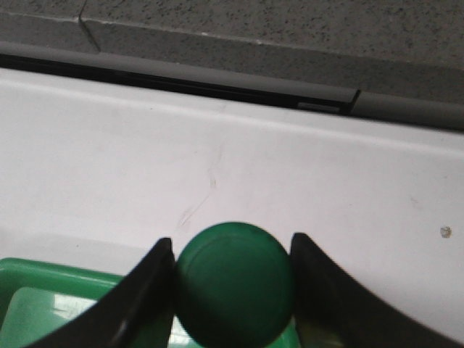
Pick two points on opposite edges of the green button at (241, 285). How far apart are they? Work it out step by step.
Actual size ≈ 3.4 cm
Endpoints: (176, 285), (293, 285)
Size in pixels = 293 - 176 = 117 px
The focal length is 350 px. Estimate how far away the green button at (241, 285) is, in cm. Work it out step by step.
Distance = focal length × actual size / size in pixels = 350 × 3.4 / 117 = 10.2 cm
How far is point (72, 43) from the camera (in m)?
0.301
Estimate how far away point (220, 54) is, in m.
0.277
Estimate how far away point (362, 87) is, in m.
0.278
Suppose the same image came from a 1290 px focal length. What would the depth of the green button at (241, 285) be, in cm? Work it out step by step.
Distance = focal length × actual size / size in pixels = 1290 × 3.4 / 117 = 37.5 cm
